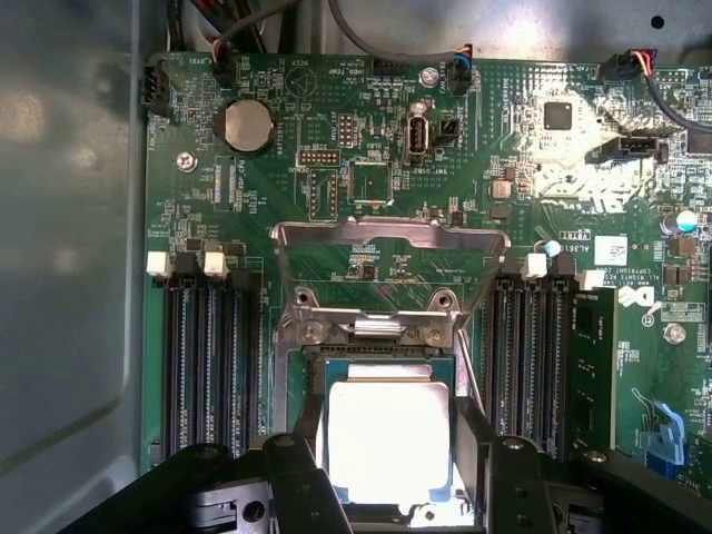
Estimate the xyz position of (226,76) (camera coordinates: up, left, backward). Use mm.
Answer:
(74, 49, -164)

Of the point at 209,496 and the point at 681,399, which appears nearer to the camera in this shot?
the point at 209,496

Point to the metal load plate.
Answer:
(392, 238)

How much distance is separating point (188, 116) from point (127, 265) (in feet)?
0.208

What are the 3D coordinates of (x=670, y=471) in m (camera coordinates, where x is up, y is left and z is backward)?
(-0.076, -0.120, -0.165)

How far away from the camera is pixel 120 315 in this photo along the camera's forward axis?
163mm

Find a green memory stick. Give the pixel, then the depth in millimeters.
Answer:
(592,368), 153 millimeters

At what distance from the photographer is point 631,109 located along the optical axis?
0.571 ft

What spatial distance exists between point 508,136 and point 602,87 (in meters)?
0.043

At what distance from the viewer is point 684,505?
3.17 inches

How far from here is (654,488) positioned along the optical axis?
0.086 m

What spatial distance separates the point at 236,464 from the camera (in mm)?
103

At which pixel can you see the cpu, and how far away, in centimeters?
[388,446], 14.0 centimeters

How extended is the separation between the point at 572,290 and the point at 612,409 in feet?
0.145

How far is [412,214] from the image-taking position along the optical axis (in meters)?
0.174

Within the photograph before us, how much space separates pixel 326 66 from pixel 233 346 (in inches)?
4.60

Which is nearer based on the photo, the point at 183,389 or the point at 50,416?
the point at 50,416

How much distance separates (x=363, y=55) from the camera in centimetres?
17.4

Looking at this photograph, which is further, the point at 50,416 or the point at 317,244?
the point at 317,244

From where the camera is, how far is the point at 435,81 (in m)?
0.172
